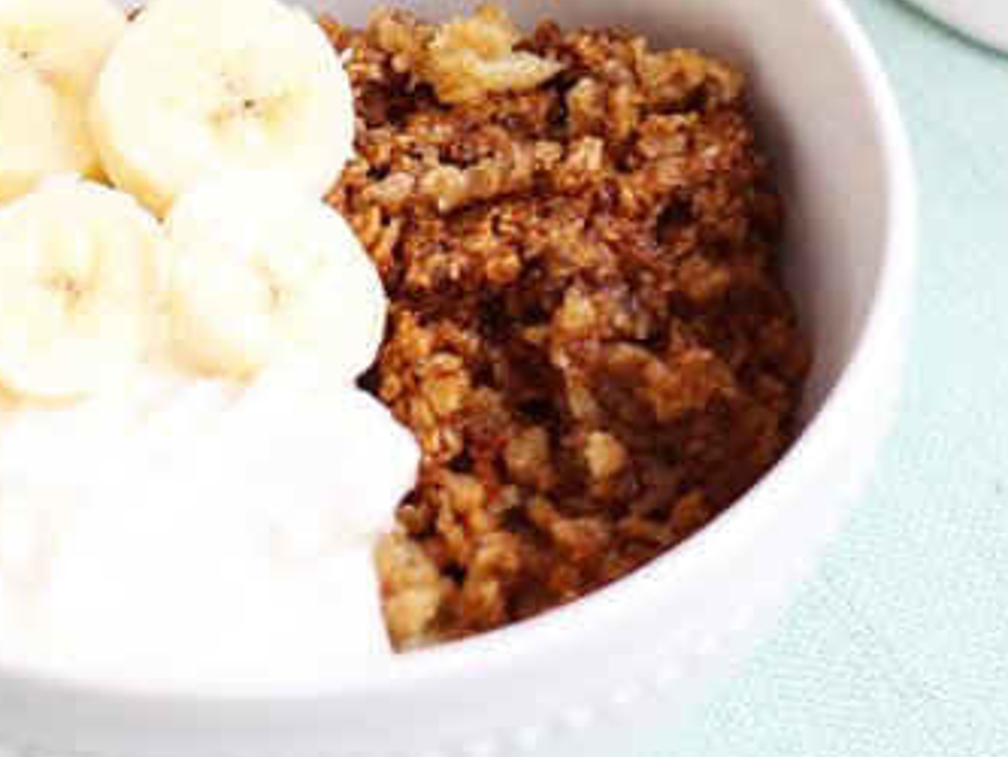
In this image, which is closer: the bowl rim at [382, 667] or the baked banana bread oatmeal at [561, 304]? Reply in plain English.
It looks like the bowl rim is nearer.
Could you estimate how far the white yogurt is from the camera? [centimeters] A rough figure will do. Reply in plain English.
Close to 44 centimeters.
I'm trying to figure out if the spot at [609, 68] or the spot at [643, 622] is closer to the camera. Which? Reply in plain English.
The spot at [643, 622] sits closer.
